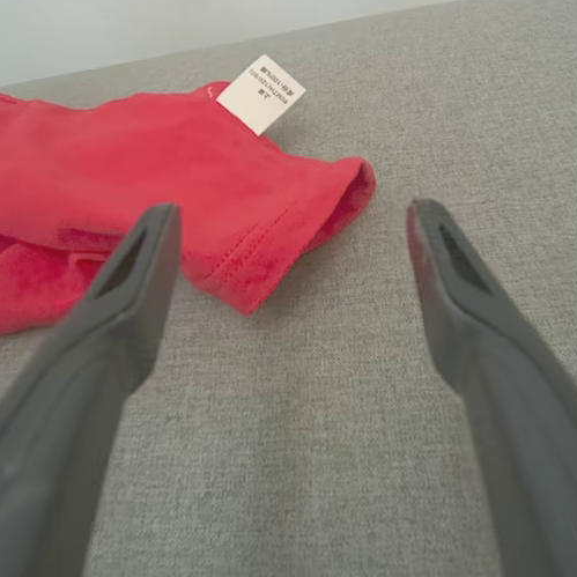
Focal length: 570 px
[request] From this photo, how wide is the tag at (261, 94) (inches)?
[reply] About 1.2 in
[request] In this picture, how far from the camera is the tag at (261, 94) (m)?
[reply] About 0.247 m
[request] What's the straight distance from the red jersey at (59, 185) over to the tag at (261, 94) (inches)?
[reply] About 3.6 in
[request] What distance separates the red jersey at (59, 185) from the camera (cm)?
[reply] About 21.5 cm
